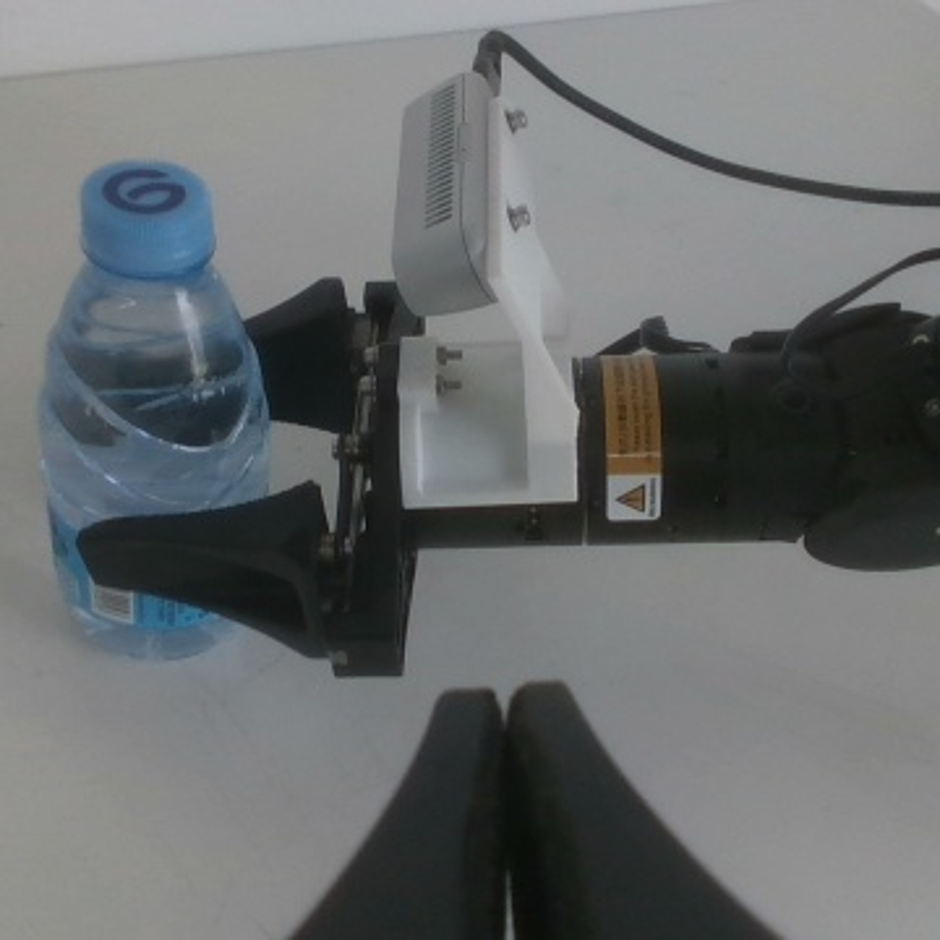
### Which side of the blue cap at pixel (147,204) would you tap to send it toward the middle of the picture, right or left?
left

### If the camera turned toward the blue cap at pixel (147,204) and badly overshot, from which edge of the view would the blue cap at pixel (147,204) leave, right or left?
right

